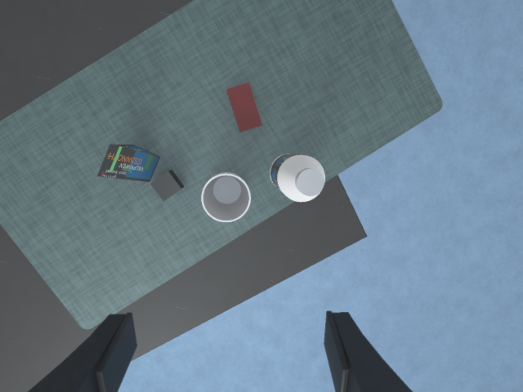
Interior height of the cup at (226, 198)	8.3 centimeters
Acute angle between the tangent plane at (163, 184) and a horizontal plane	0 degrees
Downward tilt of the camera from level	81 degrees
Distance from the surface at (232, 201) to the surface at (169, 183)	9.6 centimeters
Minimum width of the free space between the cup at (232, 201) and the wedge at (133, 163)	8.4 centimeters
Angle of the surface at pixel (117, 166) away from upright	23 degrees
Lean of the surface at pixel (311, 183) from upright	90 degrees
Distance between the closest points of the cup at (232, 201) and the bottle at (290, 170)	3.6 centimeters
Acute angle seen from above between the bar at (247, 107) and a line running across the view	72 degrees
